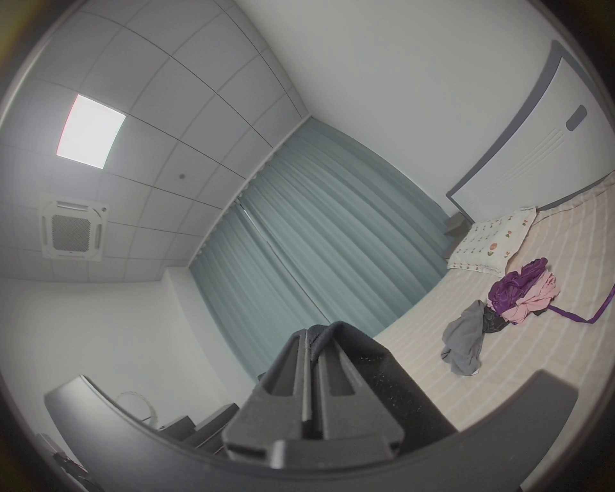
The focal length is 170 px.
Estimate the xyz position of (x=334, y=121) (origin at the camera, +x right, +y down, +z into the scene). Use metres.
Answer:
(0.336, -1.539, 1.734)

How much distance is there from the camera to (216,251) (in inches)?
97.21

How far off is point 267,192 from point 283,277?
1.161m

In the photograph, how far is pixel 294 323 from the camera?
1.868 meters

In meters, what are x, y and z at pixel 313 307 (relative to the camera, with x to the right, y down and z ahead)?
(0.069, 0.686, 1.809)

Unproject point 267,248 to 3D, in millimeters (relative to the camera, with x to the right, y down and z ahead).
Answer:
(-499, 26, 2093)

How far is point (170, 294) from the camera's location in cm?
221.9

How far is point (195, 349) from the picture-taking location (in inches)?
75.21

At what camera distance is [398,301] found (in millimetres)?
1492

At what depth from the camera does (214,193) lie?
6.819 ft

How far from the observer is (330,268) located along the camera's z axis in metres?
1.778

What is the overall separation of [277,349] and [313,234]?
5.018ft

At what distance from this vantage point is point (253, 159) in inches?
82.07

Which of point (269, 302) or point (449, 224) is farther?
point (269, 302)

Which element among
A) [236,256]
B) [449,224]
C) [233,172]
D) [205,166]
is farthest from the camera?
[236,256]

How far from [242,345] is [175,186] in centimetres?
231.3

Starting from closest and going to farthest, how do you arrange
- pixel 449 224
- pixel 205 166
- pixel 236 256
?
pixel 449 224 → pixel 205 166 → pixel 236 256

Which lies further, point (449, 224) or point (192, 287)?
point (192, 287)

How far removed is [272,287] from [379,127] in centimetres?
207.9

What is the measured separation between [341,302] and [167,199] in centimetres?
238.3

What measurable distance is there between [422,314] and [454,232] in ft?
3.101

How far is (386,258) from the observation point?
157.6cm

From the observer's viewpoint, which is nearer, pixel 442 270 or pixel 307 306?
pixel 442 270
